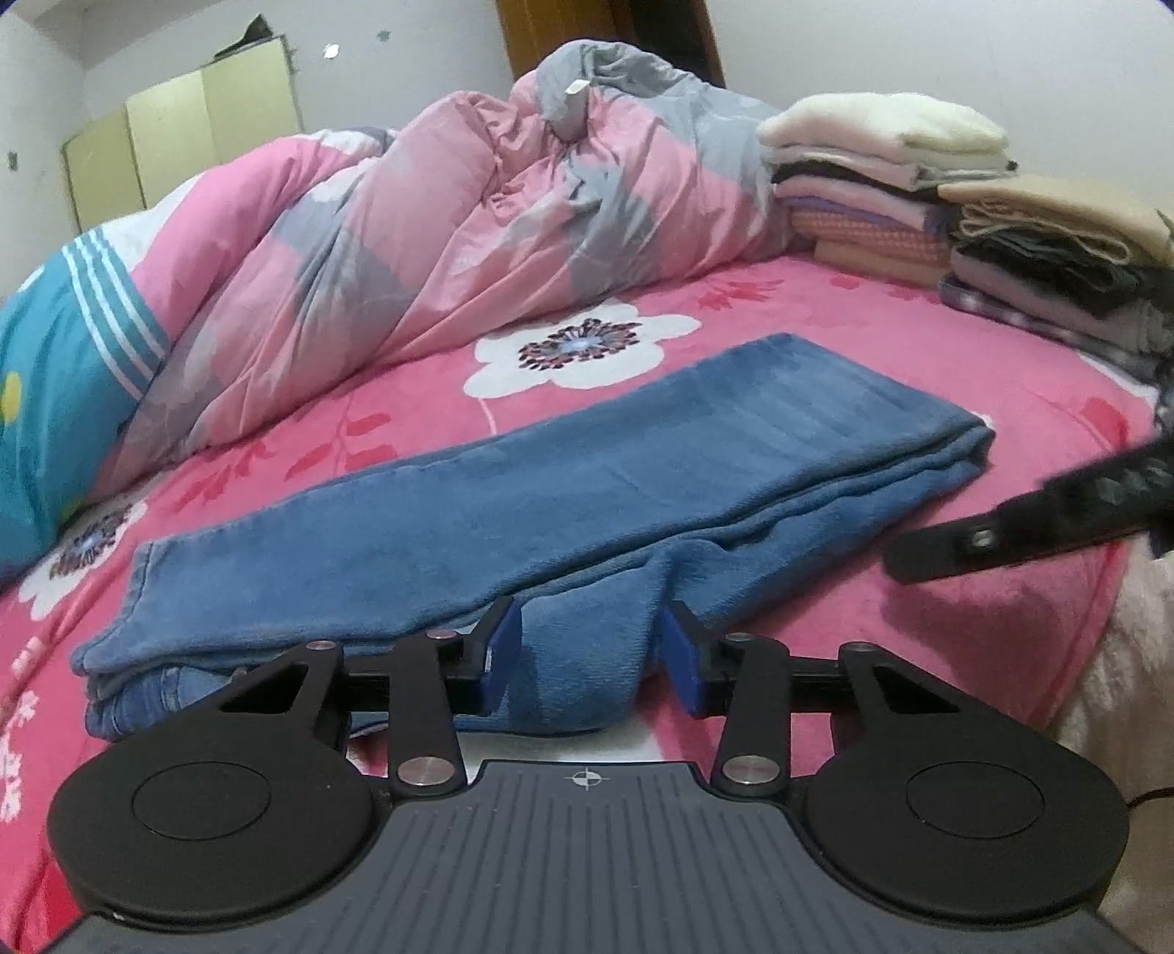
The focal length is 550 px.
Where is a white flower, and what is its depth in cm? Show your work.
Position in the image: (601, 346)
Opposite edges: (465, 385), (691, 317)
Span in the image = sqrt((691 - 465)^2 + (385 - 317)^2) = 236 px
True span ≈ 23.7 cm
Depth = focal length * true span / span in the image = 550 * 23.7 / 236 = 55.2 cm
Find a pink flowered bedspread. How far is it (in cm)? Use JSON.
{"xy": [1012, 637], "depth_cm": 15.0}
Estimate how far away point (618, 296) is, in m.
0.651
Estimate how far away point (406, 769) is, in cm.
6.1
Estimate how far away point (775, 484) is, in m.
0.218
